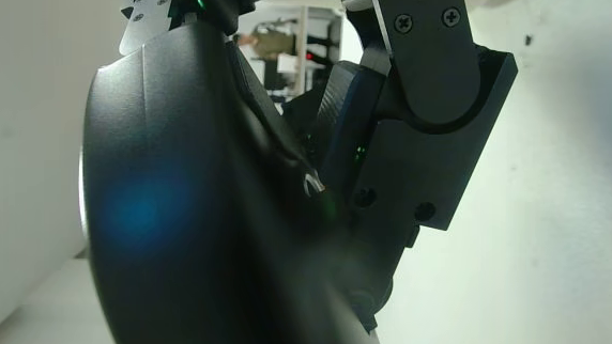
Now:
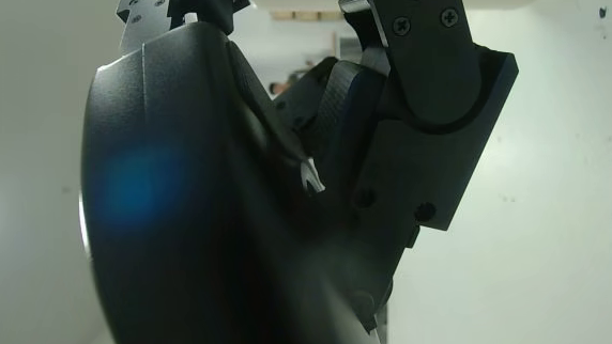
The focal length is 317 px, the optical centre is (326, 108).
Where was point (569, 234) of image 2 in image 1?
[470, 243]
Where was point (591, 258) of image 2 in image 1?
[484, 269]
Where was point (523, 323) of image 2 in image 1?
[427, 306]
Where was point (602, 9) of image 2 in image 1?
[528, 36]
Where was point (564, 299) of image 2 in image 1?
[460, 297]
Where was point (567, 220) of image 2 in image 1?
[470, 230]
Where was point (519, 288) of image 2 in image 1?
[427, 276]
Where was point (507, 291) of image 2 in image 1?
[418, 275]
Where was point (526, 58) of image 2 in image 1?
hidden
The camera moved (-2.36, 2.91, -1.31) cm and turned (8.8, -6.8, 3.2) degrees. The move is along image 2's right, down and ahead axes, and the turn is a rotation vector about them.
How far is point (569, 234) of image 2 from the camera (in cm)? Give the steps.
In image 1: (470, 243)
Lens distortion: small
Corrected for the turn = (470, 243) rotated by (-8.8, 6.8, -3.2) degrees = (543, 306)
Disparity in y = 306 - 234 = 72 px
Pixels from centre = 306 - 108 = 198 px
Depth = (focal length * move down - pixels from centre * move ahead) / disparity = (317 * 2.91 - 198 * (-1.31)) / 72 = (922.47 - (-259.38)) / 72 = 1181.85 / 72 = 16.4 cm
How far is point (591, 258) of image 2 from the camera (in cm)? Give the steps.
In image 1: (484, 269)
Lens distortion: small
Corrected for the turn = (484, 269) rotated by (-8.8, 6.8, -3.2) degrees = (566, 340)
Disparity in y = 340 - 258 = 82 px
Pixels from centre = 340 - 108 = 232 px
Depth = (focal length * move down - pixels from centre * move ahead) / disparity = (317 * 2.91 - 232 * (-1.31)) / 82 = (922.47 - (-303.92)) / 82 = 1226.39 / 82 = 15.0 cm
